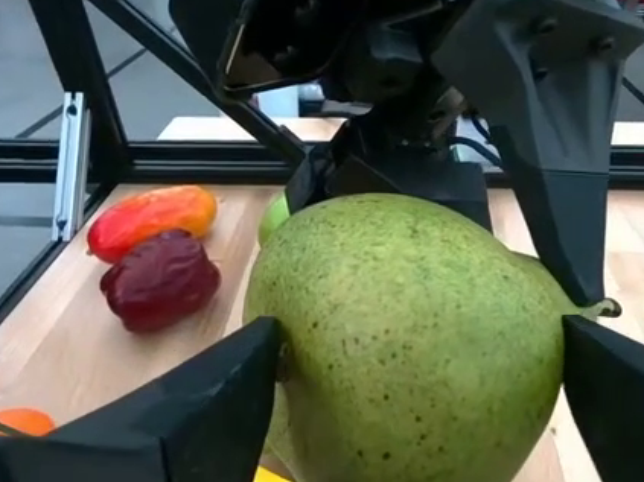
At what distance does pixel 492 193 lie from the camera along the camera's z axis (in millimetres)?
523

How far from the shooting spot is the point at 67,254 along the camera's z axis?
0.486 meters

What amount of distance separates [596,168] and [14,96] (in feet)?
11.862

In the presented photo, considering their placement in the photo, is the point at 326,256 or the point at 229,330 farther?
the point at 229,330

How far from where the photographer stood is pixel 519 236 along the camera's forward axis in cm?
46.2

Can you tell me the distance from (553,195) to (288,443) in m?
0.089

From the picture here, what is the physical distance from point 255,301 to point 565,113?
3.90 inches

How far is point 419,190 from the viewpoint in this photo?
0.567 feet

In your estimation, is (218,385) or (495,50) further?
(495,50)

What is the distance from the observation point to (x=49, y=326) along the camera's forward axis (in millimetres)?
411

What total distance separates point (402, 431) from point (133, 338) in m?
0.349

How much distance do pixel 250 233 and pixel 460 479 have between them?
422mm

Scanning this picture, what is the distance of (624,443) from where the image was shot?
7.5cm

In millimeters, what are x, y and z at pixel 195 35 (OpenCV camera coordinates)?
(-37, -61, 151)

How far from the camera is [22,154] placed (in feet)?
2.050

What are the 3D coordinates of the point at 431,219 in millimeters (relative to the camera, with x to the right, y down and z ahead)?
(24, -5, 107)

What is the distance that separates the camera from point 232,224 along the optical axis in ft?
1.670

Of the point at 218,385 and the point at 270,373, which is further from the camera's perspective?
the point at 270,373

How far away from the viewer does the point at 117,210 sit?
17.34 inches

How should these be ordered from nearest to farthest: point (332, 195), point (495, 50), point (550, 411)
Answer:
point (550, 411)
point (495, 50)
point (332, 195)

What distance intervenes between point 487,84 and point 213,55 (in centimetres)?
7.9

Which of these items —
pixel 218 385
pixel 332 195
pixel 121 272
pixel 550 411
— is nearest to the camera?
pixel 218 385

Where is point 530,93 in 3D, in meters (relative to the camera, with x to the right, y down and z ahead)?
(0.053, -0.037, 0.120)
